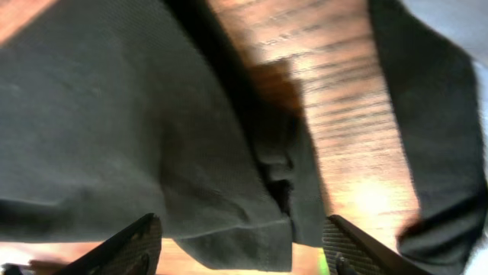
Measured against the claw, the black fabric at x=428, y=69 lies right.
